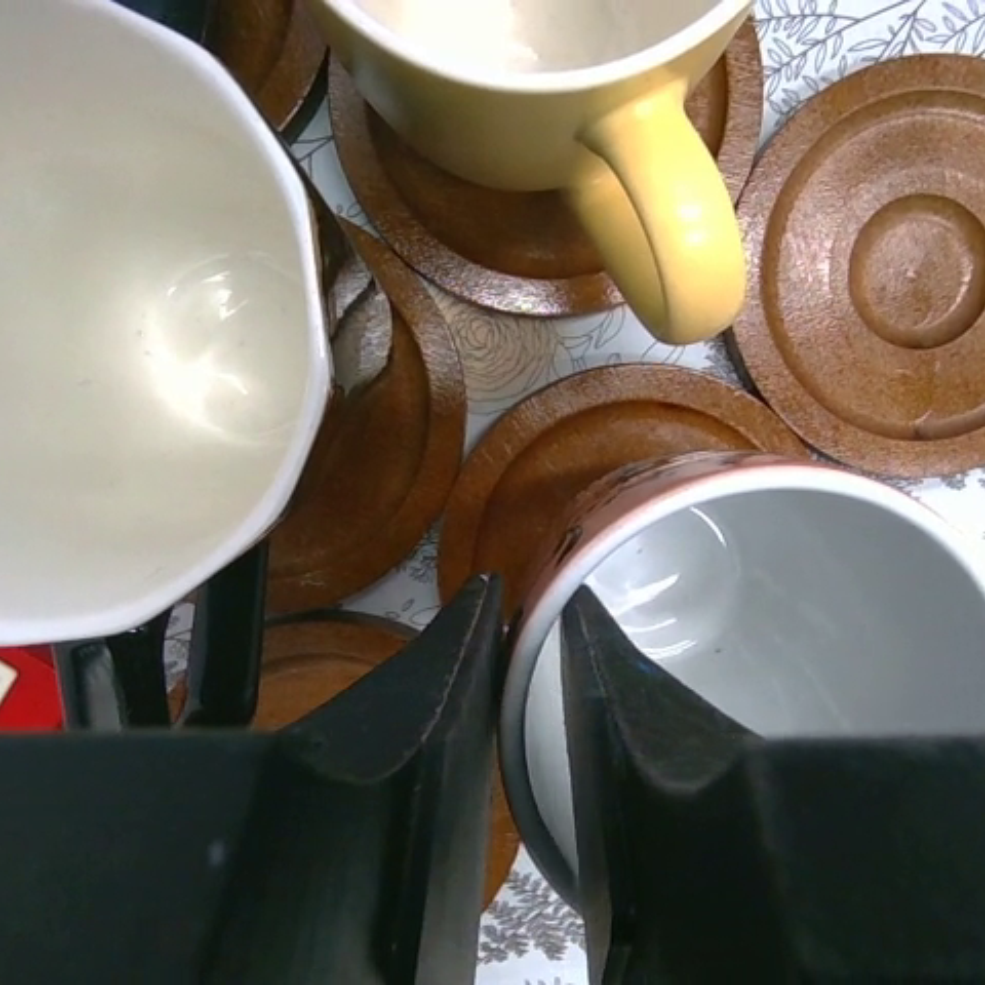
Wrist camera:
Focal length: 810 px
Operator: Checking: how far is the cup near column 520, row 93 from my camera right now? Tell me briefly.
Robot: Roughly 10.8 centimeters.
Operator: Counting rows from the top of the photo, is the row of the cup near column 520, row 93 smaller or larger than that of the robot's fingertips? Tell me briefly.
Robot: The row number is smaller for the cup near column 520, row 93.
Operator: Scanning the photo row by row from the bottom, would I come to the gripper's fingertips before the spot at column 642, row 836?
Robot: No.
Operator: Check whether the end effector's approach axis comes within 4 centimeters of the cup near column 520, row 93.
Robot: No
